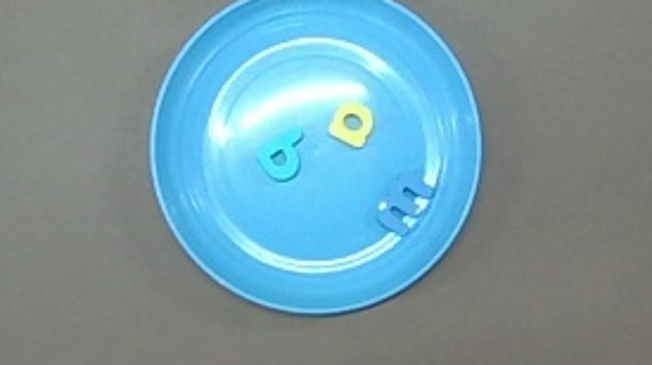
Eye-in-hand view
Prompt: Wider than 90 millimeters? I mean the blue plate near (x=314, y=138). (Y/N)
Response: Y.

